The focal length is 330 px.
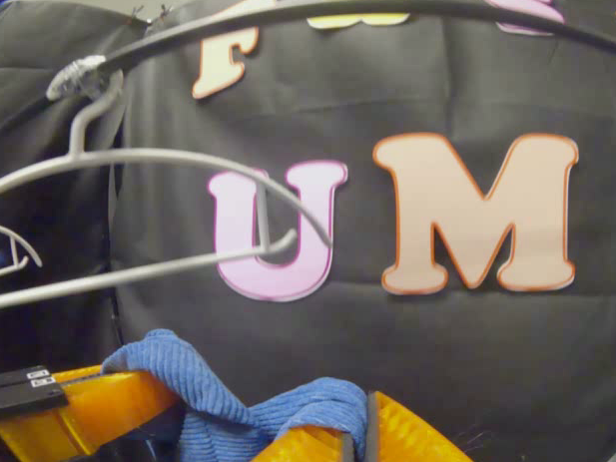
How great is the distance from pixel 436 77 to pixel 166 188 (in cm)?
65.0

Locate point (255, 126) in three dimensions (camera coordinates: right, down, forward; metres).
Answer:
(-0.121, -0.260, 0.665)

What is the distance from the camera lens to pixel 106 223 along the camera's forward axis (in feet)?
2.49

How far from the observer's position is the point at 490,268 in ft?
1.58

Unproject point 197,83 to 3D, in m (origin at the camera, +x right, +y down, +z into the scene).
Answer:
(-0.305, -0.443, 0.728)

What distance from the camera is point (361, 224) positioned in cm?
57.8

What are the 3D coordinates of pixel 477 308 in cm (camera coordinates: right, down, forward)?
(29.4, 15.1, 48.8)

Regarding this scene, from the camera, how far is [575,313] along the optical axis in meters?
0.41

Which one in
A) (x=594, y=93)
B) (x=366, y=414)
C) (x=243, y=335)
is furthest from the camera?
(x=243, y=335)

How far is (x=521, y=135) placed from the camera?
1.438 ft

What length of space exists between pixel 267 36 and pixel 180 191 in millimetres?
465

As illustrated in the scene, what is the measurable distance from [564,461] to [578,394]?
0.29 meters

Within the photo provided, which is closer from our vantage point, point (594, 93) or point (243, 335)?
point (594, 93)

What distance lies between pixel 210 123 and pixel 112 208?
38.2 centimetres

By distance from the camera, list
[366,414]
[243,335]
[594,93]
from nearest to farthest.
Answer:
[366,414] < [594,93] < [243,335]

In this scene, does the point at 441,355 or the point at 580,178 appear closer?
the point at 580,178

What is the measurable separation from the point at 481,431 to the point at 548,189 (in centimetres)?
56.7

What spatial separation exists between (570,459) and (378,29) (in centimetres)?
123.2

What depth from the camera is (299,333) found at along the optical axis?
1.967 feet

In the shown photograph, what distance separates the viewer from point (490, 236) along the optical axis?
0.48 m

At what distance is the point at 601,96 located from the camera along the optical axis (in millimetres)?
351

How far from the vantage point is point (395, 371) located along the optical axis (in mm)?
544

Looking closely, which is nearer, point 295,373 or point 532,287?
point 532,287
